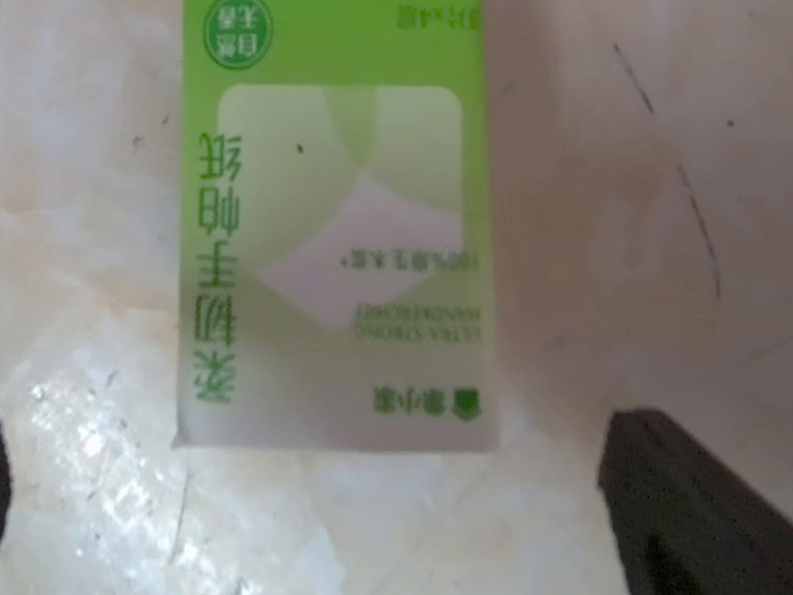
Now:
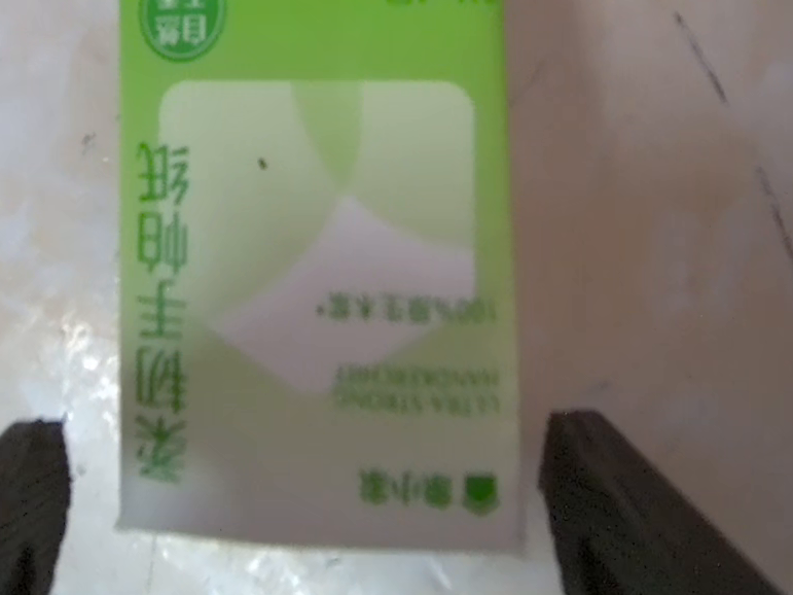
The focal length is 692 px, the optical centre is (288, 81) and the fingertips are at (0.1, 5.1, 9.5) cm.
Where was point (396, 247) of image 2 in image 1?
[403, 213]
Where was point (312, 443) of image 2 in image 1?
[336, 366]
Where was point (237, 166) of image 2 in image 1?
[280, 150]
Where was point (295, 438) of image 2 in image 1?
[322, 363]
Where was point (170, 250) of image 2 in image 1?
[225, 217]
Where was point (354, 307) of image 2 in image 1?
[370, 259]
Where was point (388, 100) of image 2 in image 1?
[397, 100]
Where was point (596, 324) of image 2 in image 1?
[554, 290]
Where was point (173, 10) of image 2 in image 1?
[230, 30]
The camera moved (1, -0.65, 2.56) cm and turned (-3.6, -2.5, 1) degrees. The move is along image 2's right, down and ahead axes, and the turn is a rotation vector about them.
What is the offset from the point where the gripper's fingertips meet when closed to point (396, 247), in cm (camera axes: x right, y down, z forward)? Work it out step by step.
Same point in image 1: (403, 213)
Lens distortion: small
Corrected for the turn = (403, 213) rotated by (3.6, 2.5, -1) degrees = (435, 167)
Disparity in y = 167 - 247 = -80 px
Pixels from centre = 167 - 81 = 86 px
Depth = (focal length * move down - pixels from centre * move ahead) / disparity = (692 * (-0.65) - 86 * 2.56) / (-80) = (-449.8 - 220.16) / (-80) = -669.96 / (-80) = 8.4 cm
Right of the camera = (x - centre x) * depth / focal length = (396 - 288) * 8.4 / 692 = 1.3 cm
Down from the camera = (y - centre y) * depth / focal length = (247 - 81) * 8.4 / 692 = 2.0 cm
From the fingertips = (right, down, depth) - fingertips = (1.3, 2.0, 8.4) - (0.1, 5.1, 9.5) = (1.2, -3.1, -1.1) cm
Between the fingers? no
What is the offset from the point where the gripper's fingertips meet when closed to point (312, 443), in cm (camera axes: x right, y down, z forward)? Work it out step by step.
Same point in image 1: (336, 366)
Lens distortion: small
Corrected for the turn = (336, 366) rotated by (3.6, 2.5, -1) degrees = (369, 316)
Disparity in y = 316 - 443 = -127 px
Pixels from centre = 316 - 81 = 235 px
Depth = (focal length * move down - pixels from centre * move ahead) / disparity = (692 * (-0.65) - 235 * 2.56) / (-127) = (-449.8 - 601.6) / (-127) = -1051.4 / (-127) = 8.3 cm
Right of the camera: about 0.3 cm
Down from the camera: about 4.0 cm
From the fingertips = (right, down, depth) - fingertips = (0.3, 4.0, 8.3) - (0.1, 5.1, 9.5) = (0.2, -1.1, -1.2) cm
Between the fingers? maybe
